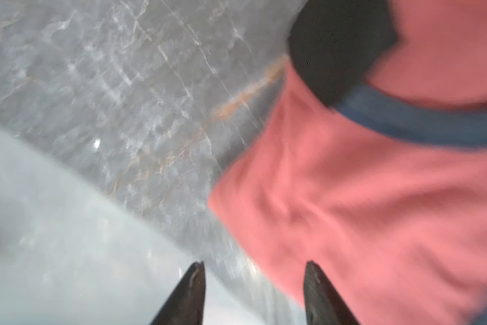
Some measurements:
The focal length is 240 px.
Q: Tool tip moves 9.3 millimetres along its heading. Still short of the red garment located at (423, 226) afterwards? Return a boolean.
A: true
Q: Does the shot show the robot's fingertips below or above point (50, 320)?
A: In the shot, the robot's fingertips are above point (50, 320).
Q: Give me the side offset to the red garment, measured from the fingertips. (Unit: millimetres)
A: Compared with the fingertips, the red garment sits off to the side by 76 millimetres to the right.
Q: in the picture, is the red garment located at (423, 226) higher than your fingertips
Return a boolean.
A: True.
